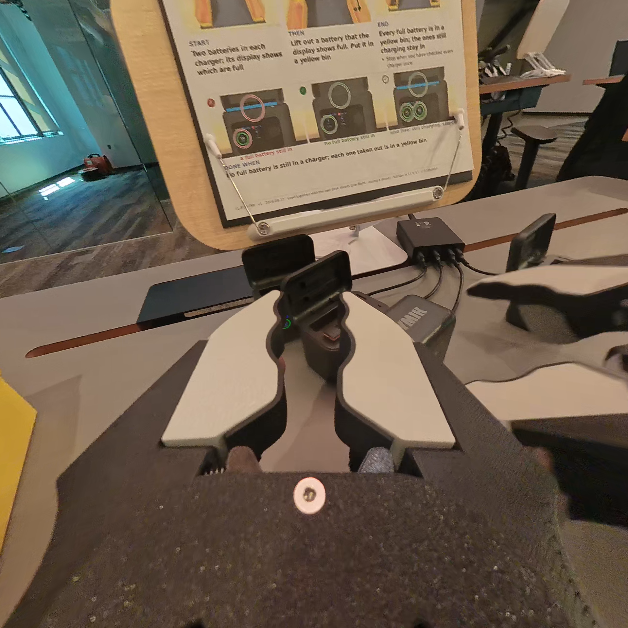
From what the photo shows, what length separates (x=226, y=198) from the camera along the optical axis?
9.98 inches

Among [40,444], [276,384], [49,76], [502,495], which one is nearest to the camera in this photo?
[502,495]

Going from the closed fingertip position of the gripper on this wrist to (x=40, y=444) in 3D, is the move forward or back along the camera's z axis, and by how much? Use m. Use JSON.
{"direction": "forward", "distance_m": 0.075}

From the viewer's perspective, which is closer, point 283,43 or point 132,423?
point 132,423

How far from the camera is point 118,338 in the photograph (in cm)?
31.5

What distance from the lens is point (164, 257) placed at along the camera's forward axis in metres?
2.09

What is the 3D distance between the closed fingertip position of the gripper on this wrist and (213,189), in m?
0.18

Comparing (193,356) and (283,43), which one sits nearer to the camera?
(193,356)

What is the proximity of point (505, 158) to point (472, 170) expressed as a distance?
7.715 feet

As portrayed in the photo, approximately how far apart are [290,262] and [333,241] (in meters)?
0.18

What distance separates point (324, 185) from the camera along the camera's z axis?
0.27m

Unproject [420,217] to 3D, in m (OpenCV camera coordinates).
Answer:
(0.206, -0.186, 0.508)

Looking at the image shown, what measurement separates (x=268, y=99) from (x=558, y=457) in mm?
326

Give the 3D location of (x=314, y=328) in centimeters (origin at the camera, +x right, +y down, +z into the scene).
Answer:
(0.0, 1.3, 22.5)

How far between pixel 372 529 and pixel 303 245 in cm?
25.9

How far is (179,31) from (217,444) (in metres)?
0.33

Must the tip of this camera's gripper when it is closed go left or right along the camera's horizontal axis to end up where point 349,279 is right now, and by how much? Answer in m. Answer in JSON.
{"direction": "right", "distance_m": 0.036}

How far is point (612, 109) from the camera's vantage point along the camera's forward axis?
2.448ft

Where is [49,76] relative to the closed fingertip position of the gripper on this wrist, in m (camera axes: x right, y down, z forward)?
(-4.512, -4.051, 4.359)

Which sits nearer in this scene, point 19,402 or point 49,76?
point 19,402

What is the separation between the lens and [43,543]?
166 millimetres

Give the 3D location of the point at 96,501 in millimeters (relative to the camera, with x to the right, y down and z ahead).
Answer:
(-42, 36, 51)

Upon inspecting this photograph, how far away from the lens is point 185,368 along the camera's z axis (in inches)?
3.19

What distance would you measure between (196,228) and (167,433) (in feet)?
0.78

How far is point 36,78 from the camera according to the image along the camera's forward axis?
457.3 cm

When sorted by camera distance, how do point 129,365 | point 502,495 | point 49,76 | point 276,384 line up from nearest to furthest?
point 502,495
point 276,384
point 129,365
point 49,76

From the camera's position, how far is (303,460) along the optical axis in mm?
190
